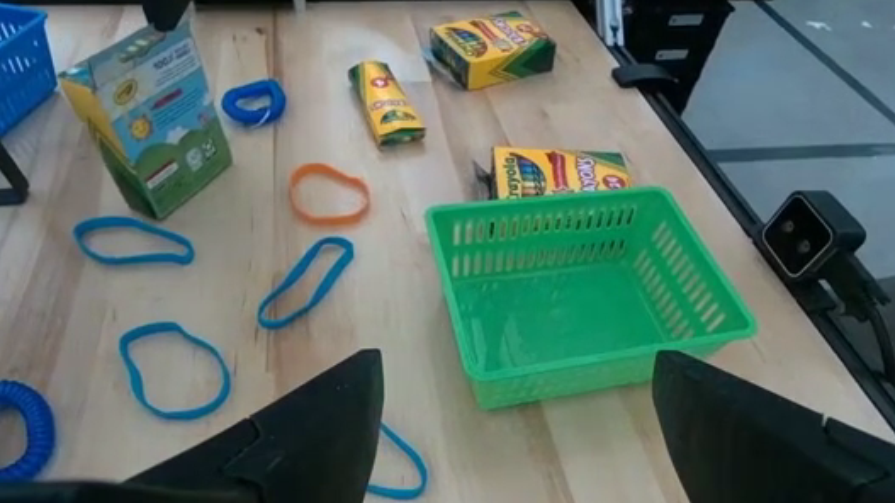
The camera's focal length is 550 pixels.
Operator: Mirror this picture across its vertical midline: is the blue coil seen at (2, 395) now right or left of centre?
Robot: right
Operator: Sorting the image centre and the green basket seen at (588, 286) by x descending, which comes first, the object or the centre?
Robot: the object
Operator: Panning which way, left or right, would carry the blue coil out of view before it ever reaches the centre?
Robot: right
